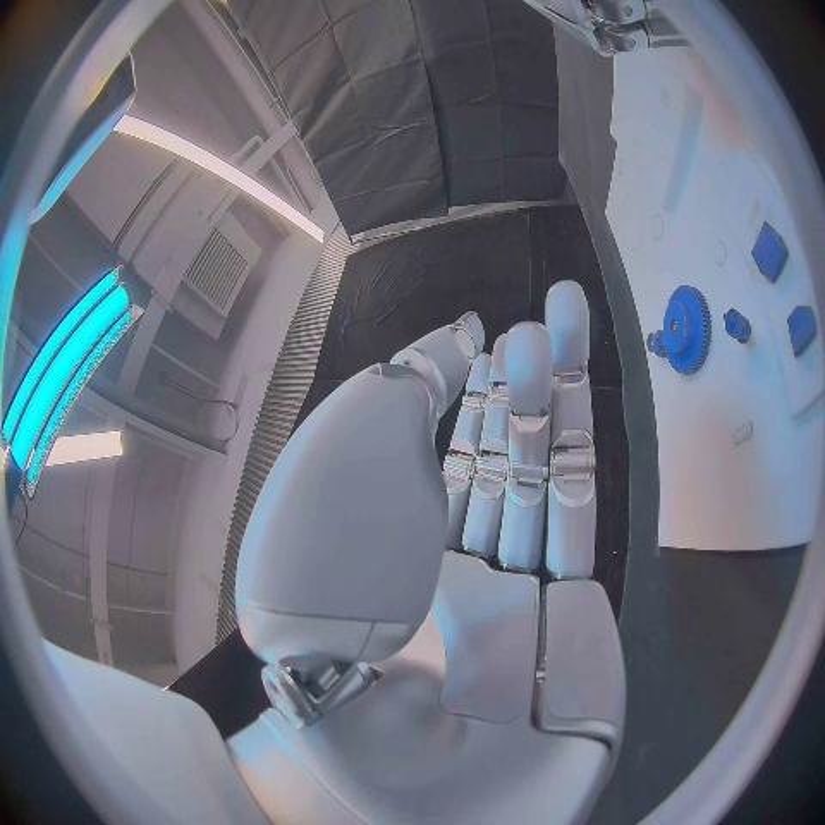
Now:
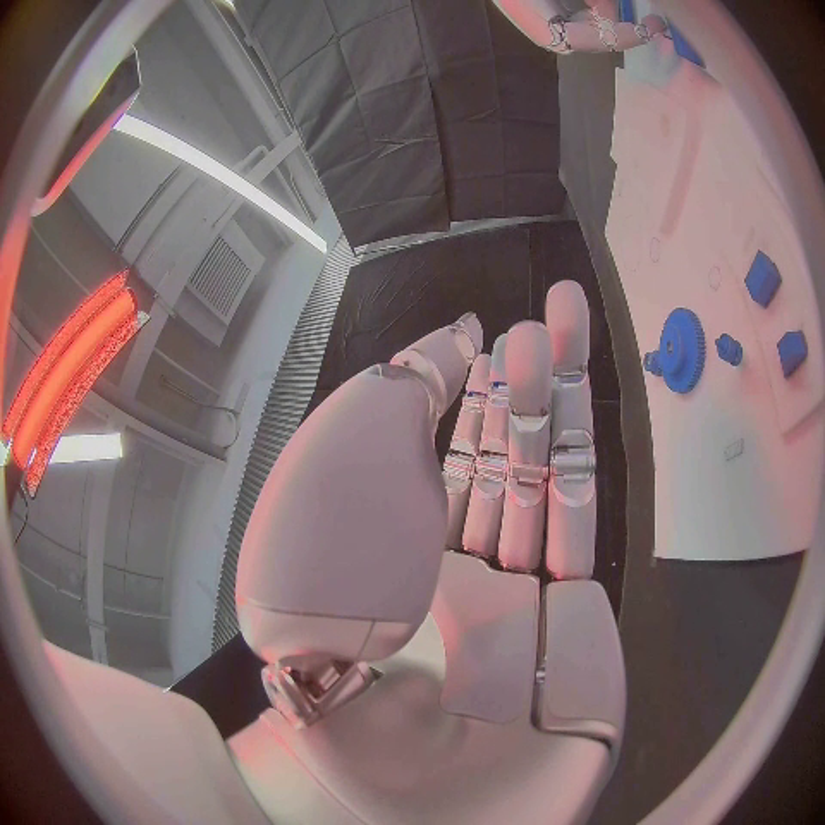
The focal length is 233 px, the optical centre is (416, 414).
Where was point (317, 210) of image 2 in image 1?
[313, 199]
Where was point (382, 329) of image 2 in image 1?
[380, 316]
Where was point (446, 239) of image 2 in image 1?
[443, 225]
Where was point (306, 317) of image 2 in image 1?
[304, 307]
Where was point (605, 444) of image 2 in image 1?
[606, 430]
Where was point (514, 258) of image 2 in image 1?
[514, 243]
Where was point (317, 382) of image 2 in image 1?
[315, 372]
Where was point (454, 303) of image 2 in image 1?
[453, 288]
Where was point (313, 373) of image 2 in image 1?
[311, 363]
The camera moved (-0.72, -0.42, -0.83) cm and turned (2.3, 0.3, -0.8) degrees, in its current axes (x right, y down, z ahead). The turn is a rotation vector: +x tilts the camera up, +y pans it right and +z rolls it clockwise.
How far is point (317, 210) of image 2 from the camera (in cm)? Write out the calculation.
In image 1: (313, 199)
Lens distortion: too large to triangulate
Depth ≈ 219.3 cm
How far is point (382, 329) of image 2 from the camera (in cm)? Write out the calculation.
In image 1: (380, 316)
Lens distortion: too large to triangulate
Depth ≈ 104.5 cm
